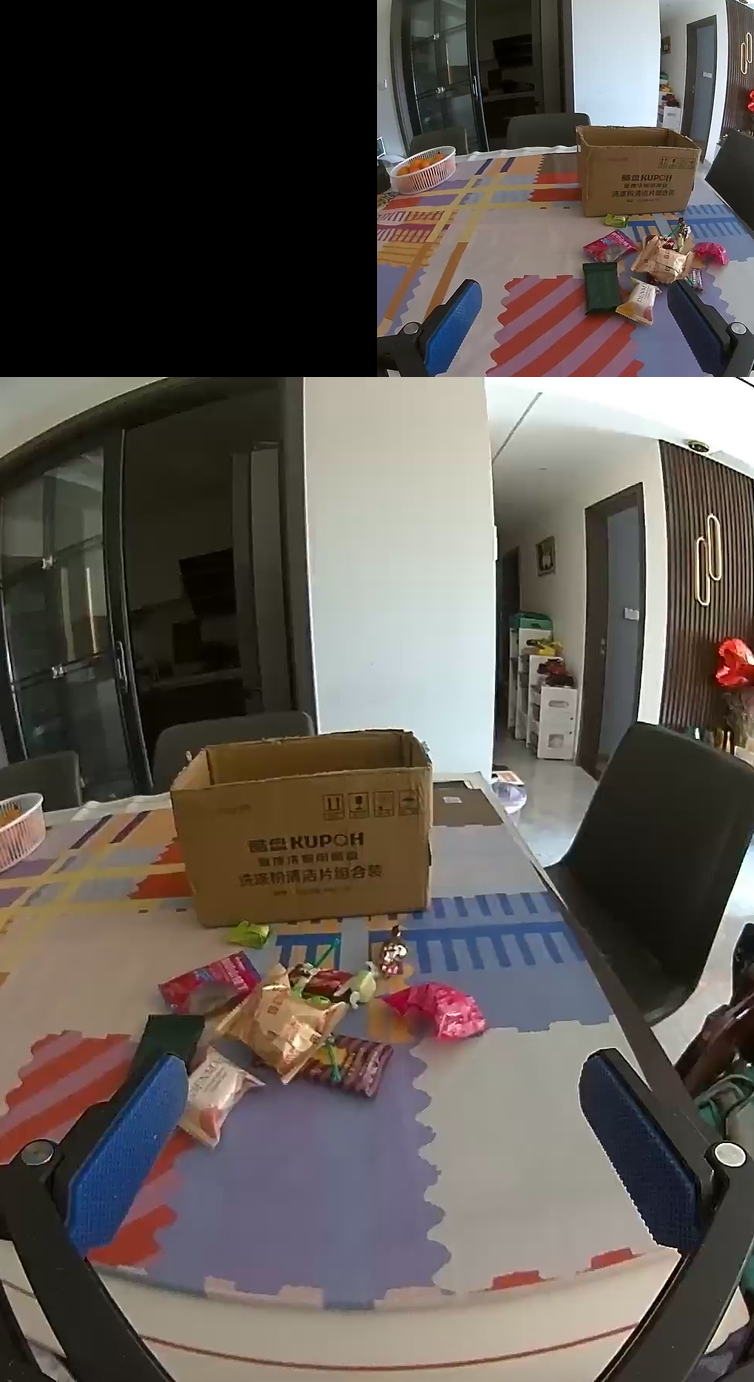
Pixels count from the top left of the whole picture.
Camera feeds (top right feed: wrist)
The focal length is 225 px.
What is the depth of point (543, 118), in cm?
90.8
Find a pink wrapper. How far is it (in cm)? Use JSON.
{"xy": [710, 253], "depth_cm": 32.7}
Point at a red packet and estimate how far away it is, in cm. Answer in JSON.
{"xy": [610, 245], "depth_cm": 36.3}
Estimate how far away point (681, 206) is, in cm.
45.0
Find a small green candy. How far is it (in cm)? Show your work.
Position in the image: (615, 219)
Opposite edges: (603, 220), (627, 222)
Apparent span = sqrt((627 - 603)**2 + (222 - 220)**2) = 24 px
Physical span ~ 4.6 cm
Distance = focal length * physical span / apparent span = 225 * 4.6 / 24 = 43.1 cm
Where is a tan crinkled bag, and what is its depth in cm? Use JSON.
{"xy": [662, 261], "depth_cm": 29.4}
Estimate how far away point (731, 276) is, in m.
0.30
